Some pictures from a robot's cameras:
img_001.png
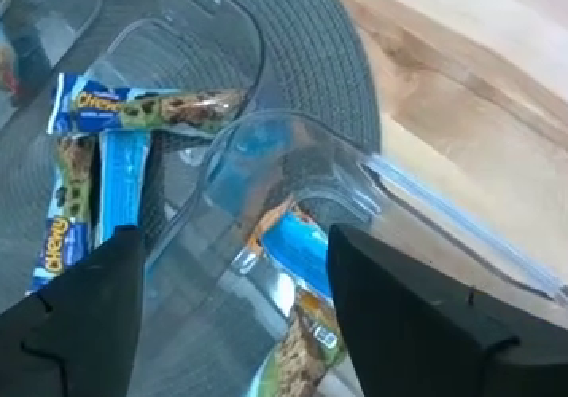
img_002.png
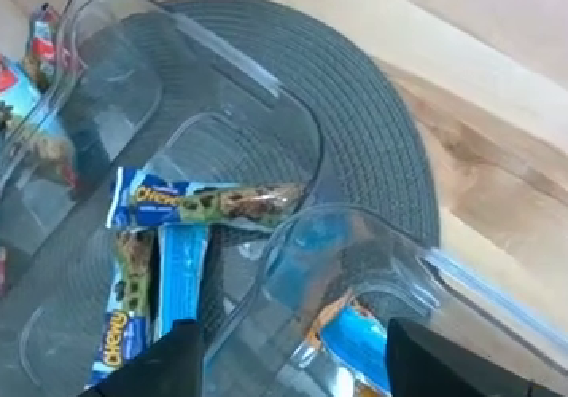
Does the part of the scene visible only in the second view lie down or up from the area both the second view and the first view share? up
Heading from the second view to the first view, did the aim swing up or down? down
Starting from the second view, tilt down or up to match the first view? down
